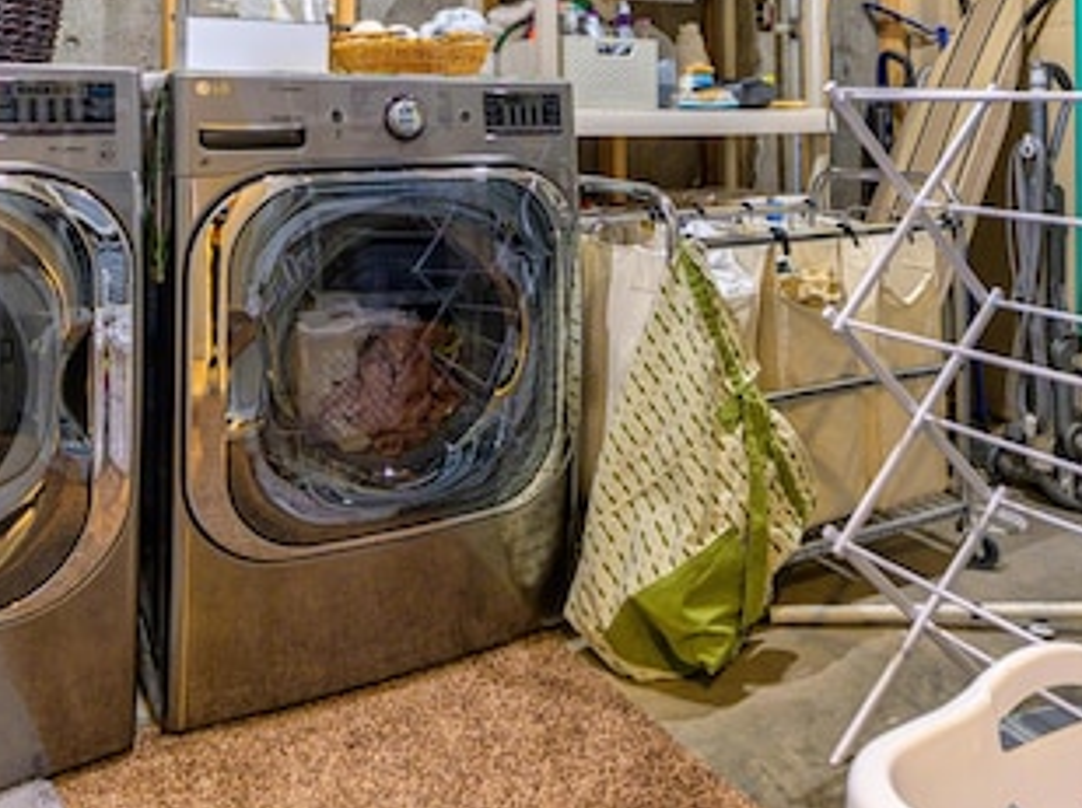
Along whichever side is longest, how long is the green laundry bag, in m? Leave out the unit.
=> 0.60
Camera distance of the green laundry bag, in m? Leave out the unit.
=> 1.80
